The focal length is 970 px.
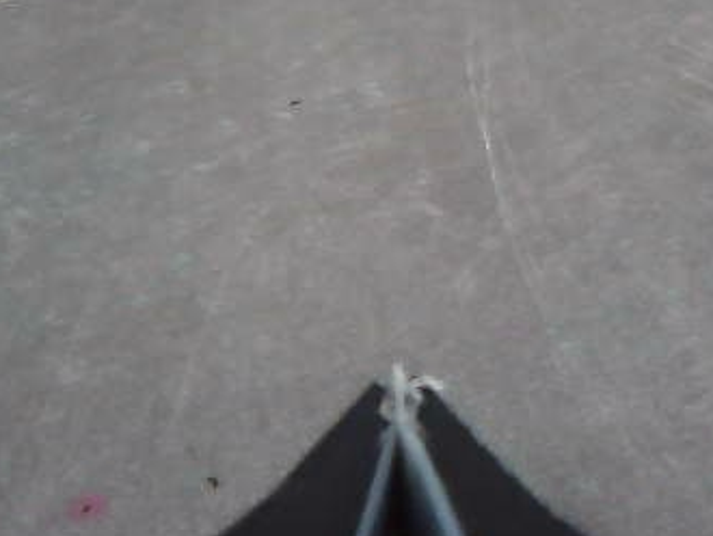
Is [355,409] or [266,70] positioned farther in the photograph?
[266,70]

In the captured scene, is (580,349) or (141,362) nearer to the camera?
(580,349)

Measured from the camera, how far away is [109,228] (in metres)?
0.420

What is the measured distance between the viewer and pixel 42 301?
0.383m

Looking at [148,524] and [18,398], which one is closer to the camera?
[148,524]

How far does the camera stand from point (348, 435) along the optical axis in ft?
0.365

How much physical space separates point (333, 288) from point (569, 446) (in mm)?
114

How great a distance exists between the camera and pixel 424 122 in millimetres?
457

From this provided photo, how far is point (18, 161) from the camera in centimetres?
48.7

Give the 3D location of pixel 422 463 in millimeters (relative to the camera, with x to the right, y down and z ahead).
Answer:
(7, 21, 105)

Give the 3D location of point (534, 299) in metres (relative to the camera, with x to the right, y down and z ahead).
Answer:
(0.062, 0.011, 0.336)

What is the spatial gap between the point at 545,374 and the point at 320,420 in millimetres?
72

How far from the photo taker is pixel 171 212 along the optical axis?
422 mm

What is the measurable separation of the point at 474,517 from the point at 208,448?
0.221m

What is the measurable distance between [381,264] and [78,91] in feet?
0.854

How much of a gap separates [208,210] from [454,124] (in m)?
0.121

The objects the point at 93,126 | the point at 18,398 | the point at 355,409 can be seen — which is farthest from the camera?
the point at 93,126

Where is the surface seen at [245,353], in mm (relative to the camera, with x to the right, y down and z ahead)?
(-38, 29, 338)

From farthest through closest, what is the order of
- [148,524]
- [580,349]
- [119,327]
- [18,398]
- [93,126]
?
[93,126] → [119,327] → [18,398] → [580,349] → [148,524]

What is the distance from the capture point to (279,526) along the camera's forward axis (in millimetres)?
91

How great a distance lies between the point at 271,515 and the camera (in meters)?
0.093

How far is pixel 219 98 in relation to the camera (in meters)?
0.513

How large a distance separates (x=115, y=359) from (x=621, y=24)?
0.323 metres
